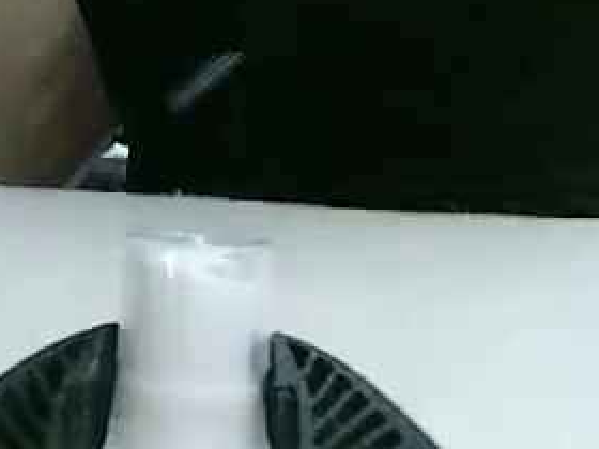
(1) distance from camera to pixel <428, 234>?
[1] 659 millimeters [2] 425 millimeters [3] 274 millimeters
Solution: 2
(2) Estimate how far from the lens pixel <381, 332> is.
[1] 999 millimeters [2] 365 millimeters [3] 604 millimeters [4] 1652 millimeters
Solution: 2
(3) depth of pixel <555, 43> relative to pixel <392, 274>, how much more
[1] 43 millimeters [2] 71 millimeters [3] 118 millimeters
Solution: 3
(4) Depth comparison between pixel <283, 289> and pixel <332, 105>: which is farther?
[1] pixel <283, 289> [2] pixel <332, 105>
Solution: 2
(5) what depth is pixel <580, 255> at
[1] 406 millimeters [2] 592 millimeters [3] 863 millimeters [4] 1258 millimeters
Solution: 1
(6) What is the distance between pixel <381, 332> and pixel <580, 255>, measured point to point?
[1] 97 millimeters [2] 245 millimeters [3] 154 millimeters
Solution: 1
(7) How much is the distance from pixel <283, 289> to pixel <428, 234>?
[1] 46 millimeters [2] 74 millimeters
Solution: 2
